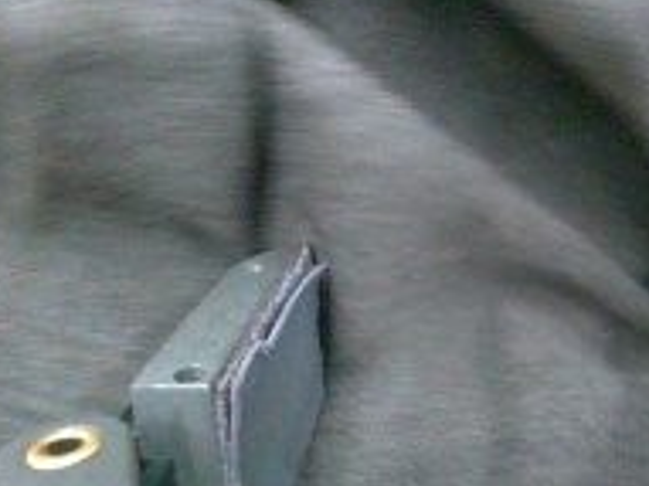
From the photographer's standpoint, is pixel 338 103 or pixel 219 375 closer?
pixel 219 375

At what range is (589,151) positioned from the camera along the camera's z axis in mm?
109

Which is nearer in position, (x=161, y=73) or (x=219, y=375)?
(x=219, y=375)

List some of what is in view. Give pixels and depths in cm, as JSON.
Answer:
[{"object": "cloth", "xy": [504, 100], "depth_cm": 11.4}]

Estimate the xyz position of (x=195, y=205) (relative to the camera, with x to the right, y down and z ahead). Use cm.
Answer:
(-2.0, -0.6, 12.6)

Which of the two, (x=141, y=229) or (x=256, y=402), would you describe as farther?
(x=141, y=229)

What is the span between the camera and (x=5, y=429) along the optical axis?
0.112m

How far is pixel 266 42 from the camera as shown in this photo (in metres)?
0.120

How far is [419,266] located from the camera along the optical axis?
4.76 inches

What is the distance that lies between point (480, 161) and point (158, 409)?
0.062m

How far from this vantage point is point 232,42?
116 mm

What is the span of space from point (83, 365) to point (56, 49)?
46 mm

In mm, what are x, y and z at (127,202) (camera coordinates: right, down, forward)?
(-31, -7, 127)

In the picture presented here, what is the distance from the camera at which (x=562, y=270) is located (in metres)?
0.111

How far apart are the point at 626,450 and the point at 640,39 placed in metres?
0.058

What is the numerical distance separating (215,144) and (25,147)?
0.094ft

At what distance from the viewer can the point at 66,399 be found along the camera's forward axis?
0.111m

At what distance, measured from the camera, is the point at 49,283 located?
12.5cm
